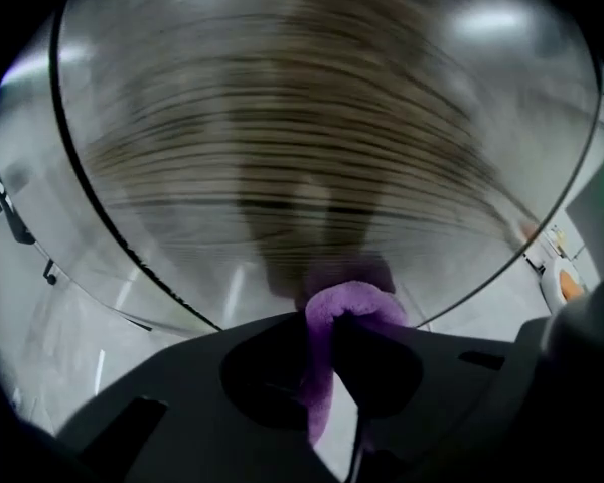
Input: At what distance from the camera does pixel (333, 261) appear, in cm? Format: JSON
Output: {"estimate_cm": 7.2}
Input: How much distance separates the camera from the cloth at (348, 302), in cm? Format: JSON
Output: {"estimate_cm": 8.7}
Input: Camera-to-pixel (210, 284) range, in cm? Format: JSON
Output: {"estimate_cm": 8.6}
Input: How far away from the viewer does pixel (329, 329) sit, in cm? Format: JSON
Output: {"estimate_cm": 8.7}
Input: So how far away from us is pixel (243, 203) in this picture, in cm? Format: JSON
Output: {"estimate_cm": 4.9}
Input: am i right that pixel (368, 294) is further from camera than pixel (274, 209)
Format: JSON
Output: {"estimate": true}
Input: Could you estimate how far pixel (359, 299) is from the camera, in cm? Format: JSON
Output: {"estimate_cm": 8.9}
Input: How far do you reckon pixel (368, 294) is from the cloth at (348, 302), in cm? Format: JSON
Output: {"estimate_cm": 1.6}
